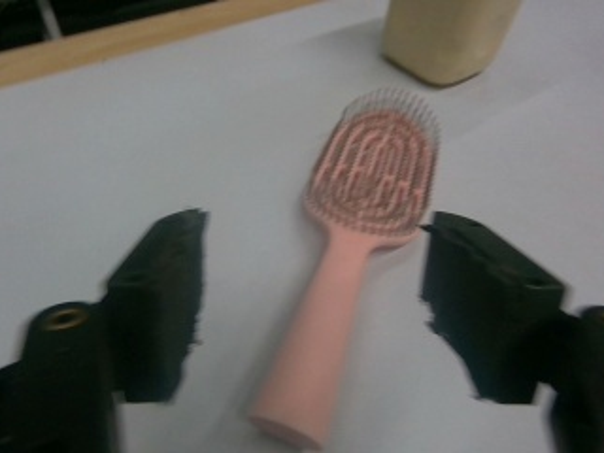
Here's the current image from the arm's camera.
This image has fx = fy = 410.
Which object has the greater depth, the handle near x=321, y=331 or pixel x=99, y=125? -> Pixel x=99, y=125 is further.
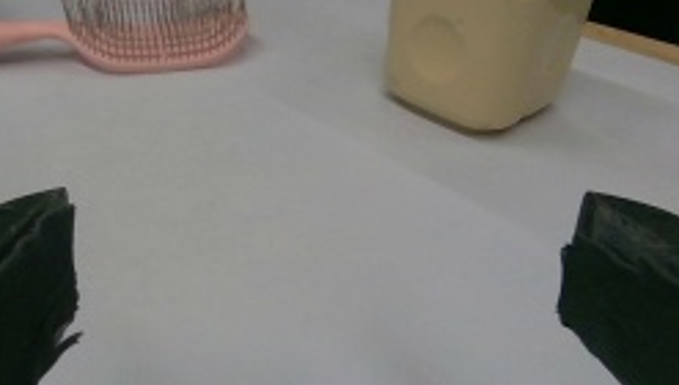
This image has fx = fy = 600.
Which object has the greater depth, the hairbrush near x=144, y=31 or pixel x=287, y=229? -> The hairbrush near x=144, y=31 is further.
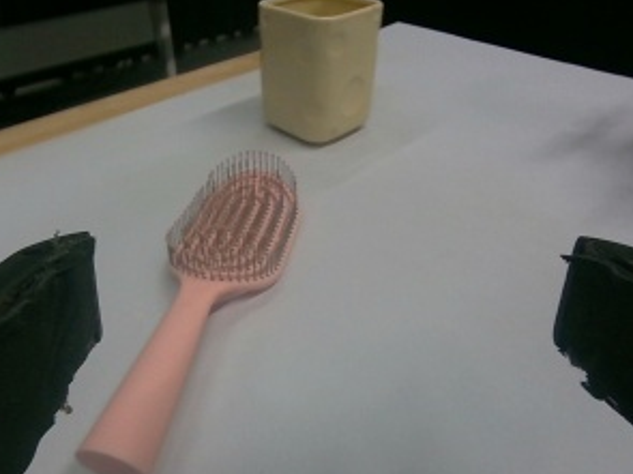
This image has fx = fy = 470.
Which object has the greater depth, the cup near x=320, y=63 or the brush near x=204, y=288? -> The cup is further.
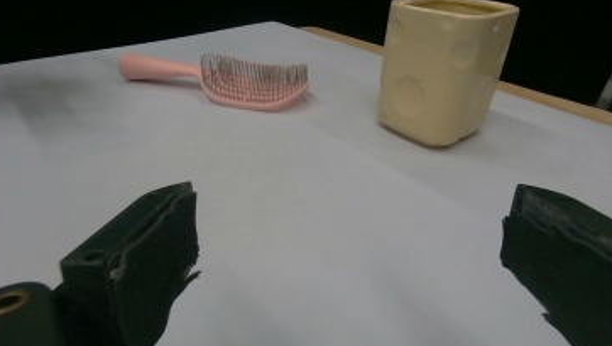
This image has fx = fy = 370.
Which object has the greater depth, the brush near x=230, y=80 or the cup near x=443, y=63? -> The brush is further.
